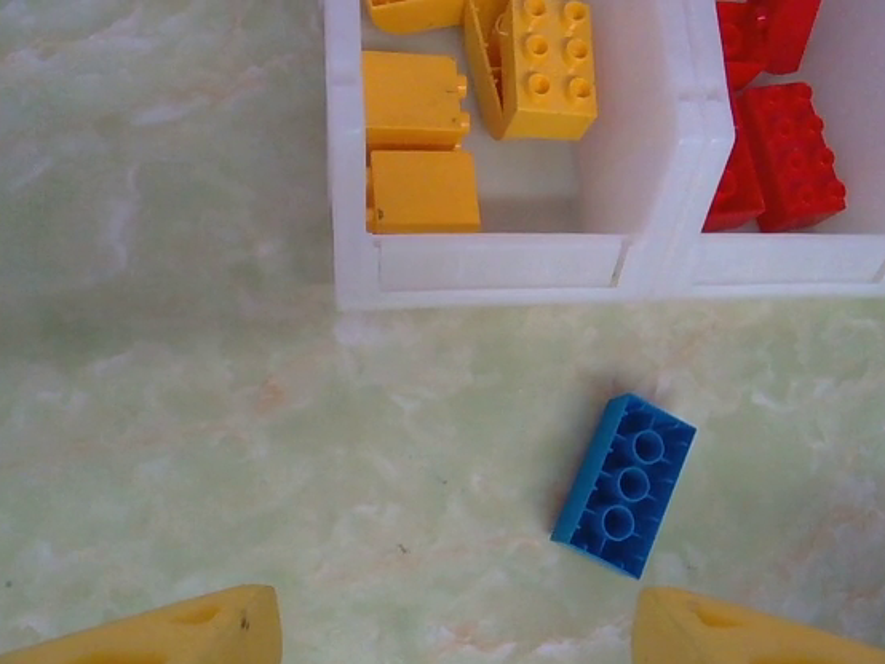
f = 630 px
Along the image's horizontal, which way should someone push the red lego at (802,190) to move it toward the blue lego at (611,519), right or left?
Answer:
left
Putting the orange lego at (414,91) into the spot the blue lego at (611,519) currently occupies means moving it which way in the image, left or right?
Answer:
right
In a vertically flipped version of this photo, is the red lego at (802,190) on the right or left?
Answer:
right
